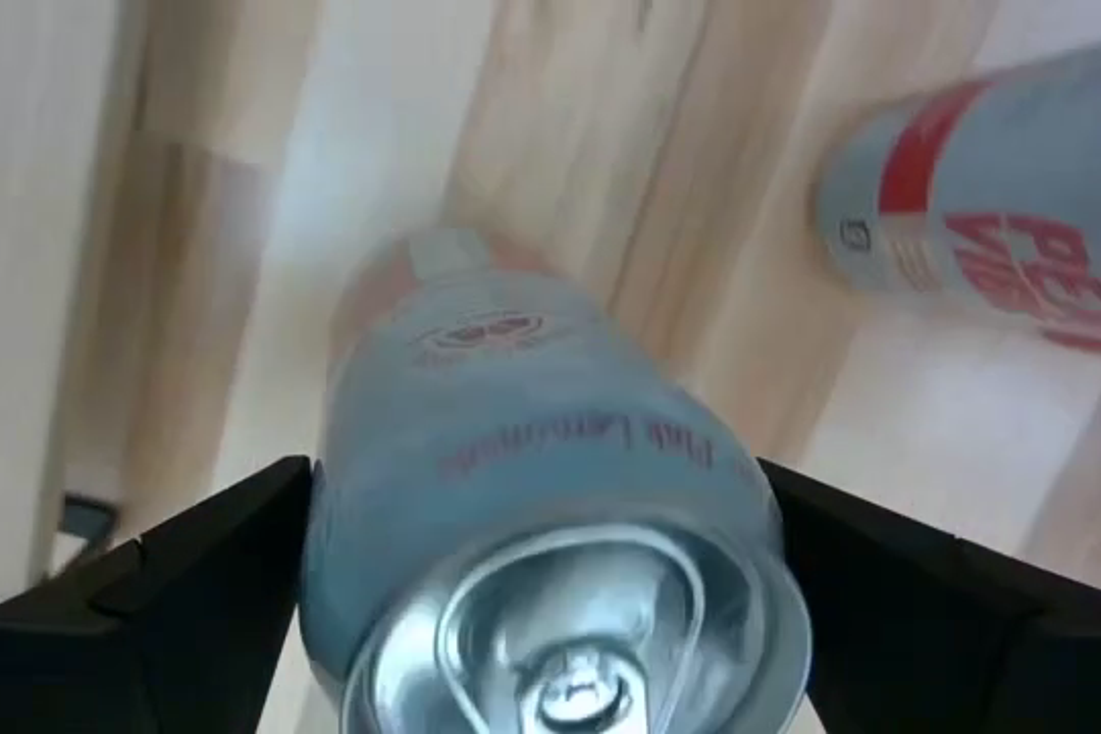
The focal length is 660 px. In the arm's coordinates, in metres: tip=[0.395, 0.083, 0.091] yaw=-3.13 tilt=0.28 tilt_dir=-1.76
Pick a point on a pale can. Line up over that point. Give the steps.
Pale can: at (549, 533)
Where the gripper would land: (523, 488)
Offset right in the image: about -0.004 m
Offset up in the image: about 0.006 m (measured parallel to the ground, though from here the point appears below the landing spot)
Image right, in the arm's axes = (cos(yaw), sin(yaw)) = (cos(-3.13), sin(-3.13)) = (-1.000, -0.012)
Image up, in the arm's axes = (-sin(yaw), cos(yaw)) = (0.012, -1.000)
Move = offset right * image right + offset up * image up = -0.004 * (-1.000, -0.012) + 0.006 * (0.012, -1.000) = (0.004, -0.006) m
Target = tip + move = (0.395, 0.083) + (0.004, -0.006) = (0.399, 0.077) m
Length of the move = sqrt(0.004^2 + (-0.006)^2) = 0.007 m
Lined up already (within 0.02 m)? 0.007 < 0.02, so yes
